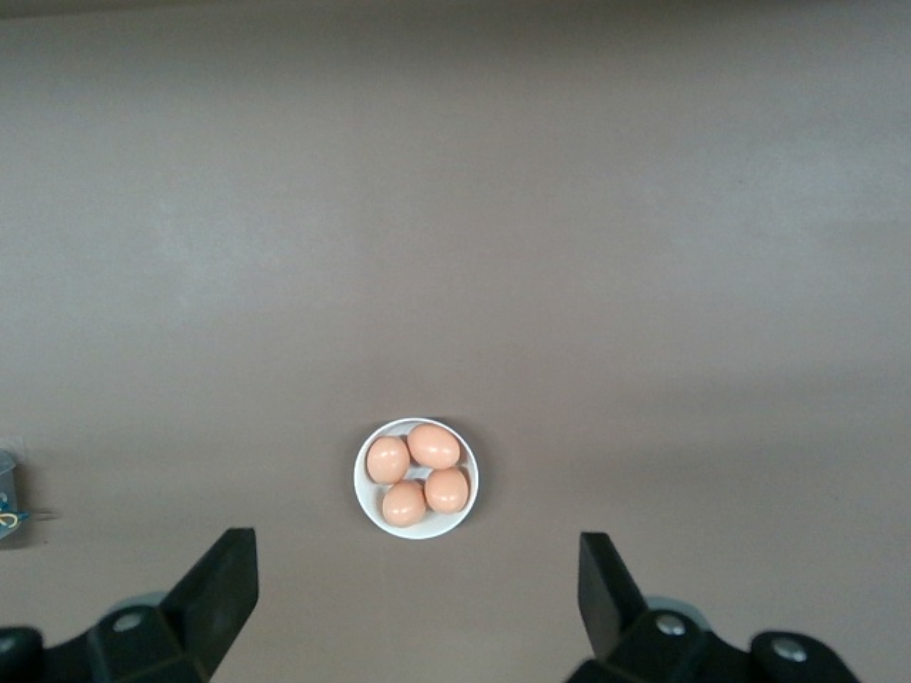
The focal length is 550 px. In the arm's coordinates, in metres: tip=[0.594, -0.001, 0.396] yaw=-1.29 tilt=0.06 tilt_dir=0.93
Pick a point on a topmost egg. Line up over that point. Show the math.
Topmost egg: at (434, 448)
Where the gripper would land: (459, 376)
Gap right in the picture ~ -0.023 m
Gap up in the picture ~ -0.063 m
Picture right, in the arm's axes = (cos(yaw), sin(yaw)) = (cos(-1.29), sin(-1.29)) = (0.277, -0.961)
Picture up, in the arm's axes = (-sin(yaw), cos(yaw)) = (0.961, 0.277)
Move = gap right * picture right + gap up * picture up = -0.023 * (0.277, -0.961) + (-0.063) * (0.961, 0.277) = (-0.067, 0.005) m
New position = tip + move = (0.594, -0.001) + (-0.067, 0.005) = (0.527, 0.004) m
Distance to move = sqrt((-0.067)**2 + 0.005**2) = 0.067 m
Lined up already (within 0.02 m)? 0.067 >= 0.02, so no
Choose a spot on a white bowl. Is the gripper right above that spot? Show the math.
White bowl: at (434, 525)
Where the gripper would land: (459, 376)
Gap right in the picture ~ -0.025 m
Gap up in the picture ~ -0.141 m
Picture right, in the arm's axes = (cos(yaw), sin(yaw)) = (cos(-1.29), sin(-1.29)) = (0.277, -0.961)
Picture up, in the arm's axes = (-sin(yaw), cos(yaw)) = (0.961, 0.277)
Move = gap right * picture right + gap up * picture up = -0.025 * (0.277, -0.961) + (-0.141) * (0.961, 0.277) = (-0.142, -0.015) m
New position = tip + move = (0.594, -0.001) + (-0.142, -0.015) = (0.452, -0.016) m
Distance to move = sqrt((-0.142)**2 + (-0.015)**2) = 0.143 m
Lined up (within 0.02 m)? 0.143 >= 0.02, so no
